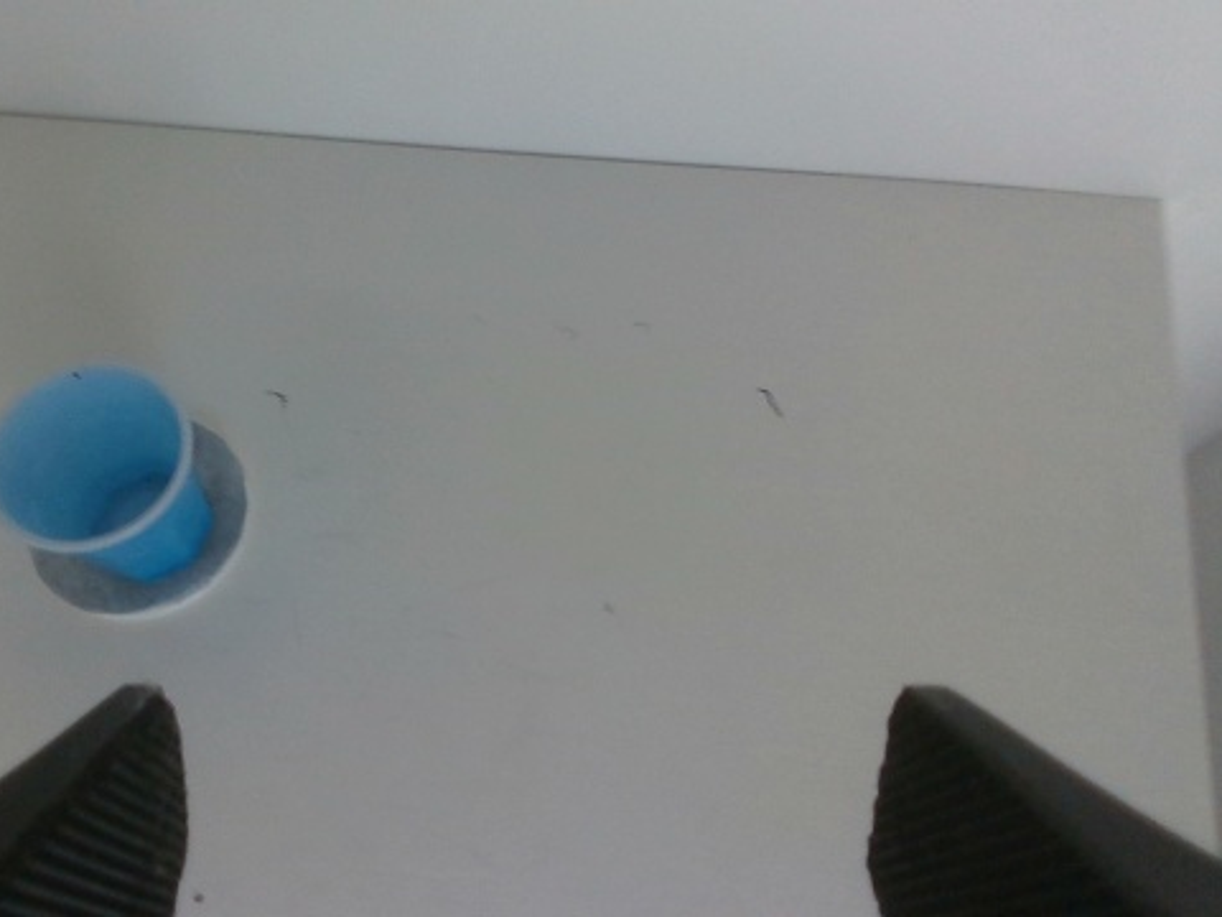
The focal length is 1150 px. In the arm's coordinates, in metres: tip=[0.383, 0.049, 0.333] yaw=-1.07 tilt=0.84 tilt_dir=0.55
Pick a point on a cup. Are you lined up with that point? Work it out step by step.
Cup: pixel (95, 472)
Spot straight below the gripper: below the picture
Gap right in the picture ~ -0.167 m
Gap up in the picture ~ 0.179 m
Picture right, in the arm's axes = (cos(yaw), sin(yaw)) = (cos(-1.07), sin(-1.07)) = (0.480, -0.877)
Picture up, in the arm's axes = (-sin(yaw), cos(yaw)) = (0.877, 0.480)
Move = gap right * picture right + gap up * picture up = -0.167 * (0.480, -0.877) + 0.179 * (0.877, 0.480) = (0.077, 0.232) m
New position = tip + move = (0.383, 0.049) + (0.077, 0.232) = (0.460, 0.281) m
Distance to move = sqrt(0.077**2 + 0.232**2) = 0.244 m
Lined up (within 0.02 m)? 0.244 >= 0.02, so no
